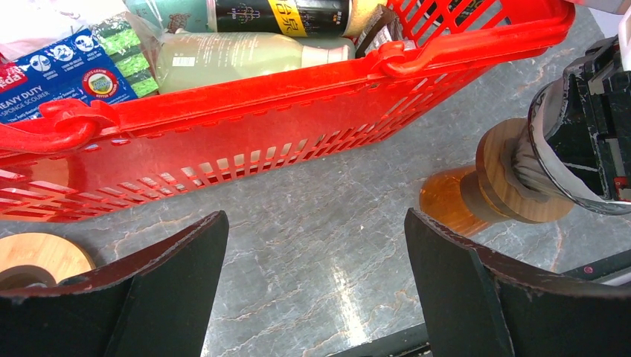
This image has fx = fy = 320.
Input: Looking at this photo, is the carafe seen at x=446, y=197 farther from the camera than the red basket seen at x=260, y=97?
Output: yes
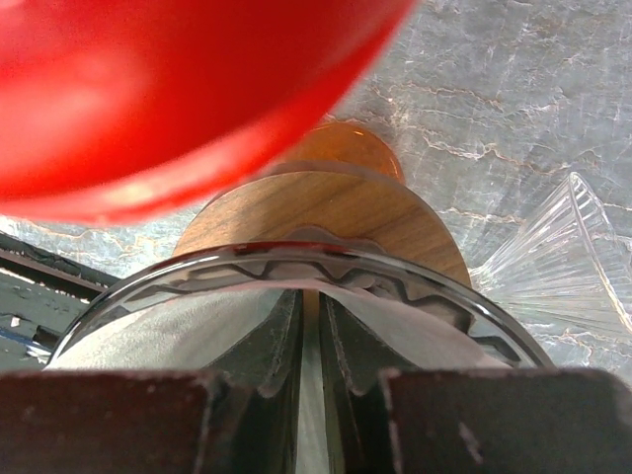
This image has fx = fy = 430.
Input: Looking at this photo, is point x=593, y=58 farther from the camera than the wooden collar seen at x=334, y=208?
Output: yes
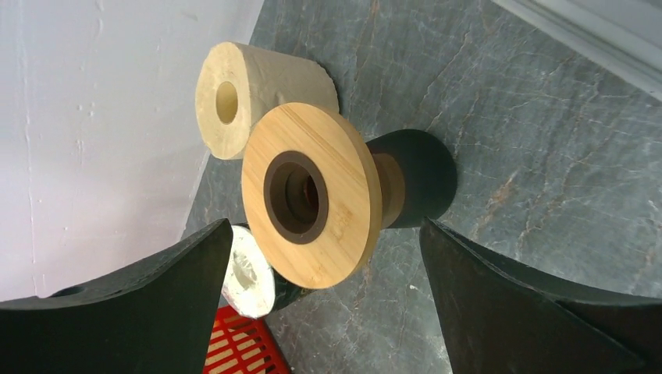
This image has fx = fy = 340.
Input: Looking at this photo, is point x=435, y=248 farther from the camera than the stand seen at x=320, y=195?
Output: no
